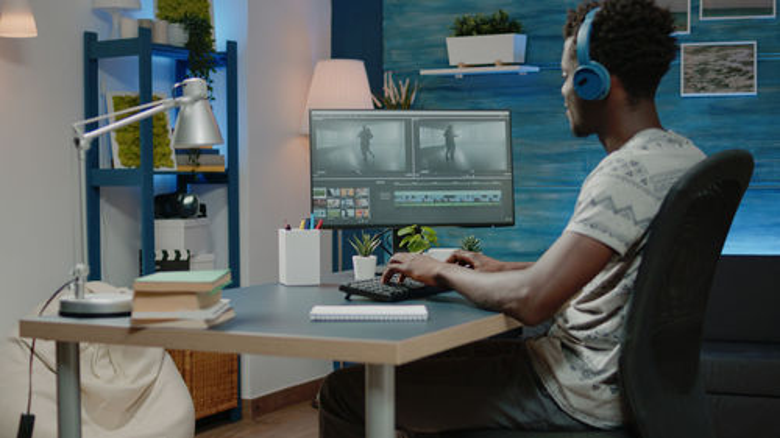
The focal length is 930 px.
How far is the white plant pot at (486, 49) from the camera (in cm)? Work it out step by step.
Opposite edges: (447, 51), (526, 48)
True size ≈ 38.1 cm
Size in pixels = √((526 − 447)² + (51 − 48)²) = 79 px
Depth = focal length × true size / size in pixels = 930 × 38.1 / 79 = 448.5 cm
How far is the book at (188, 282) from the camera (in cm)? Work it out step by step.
Opposite edges: (133, 283), (230, 280)
True size ≈ 17.8 cm
Size in pixels = √((230 − 133)² + (283 − 280)²) = 97 px
Depth = focal length × true size / size in pixels = 930 × 17.8 / 97 = 170.7 cm
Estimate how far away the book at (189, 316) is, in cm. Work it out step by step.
Opposite edges: (131, 325), (233, 309)
True size ≈ 19.1 cm
Size in pixels = √((233 − 131)² + (325 − 309)²) = 103 px
Depth = focal length × true size / size in pixels = 930 × 19.1 / 103 = 172.5 cm
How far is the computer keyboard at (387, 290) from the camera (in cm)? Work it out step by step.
Opposite edges: (339, 285), (441, 292)
True size ≈ 23.4 cm
Size in pixels = √((441 − 339)² + (292 − 285)²) = 102 px
Depth = focal length × true size / size in pixels = 930 × 23.4 / 102 = 213.4 cm
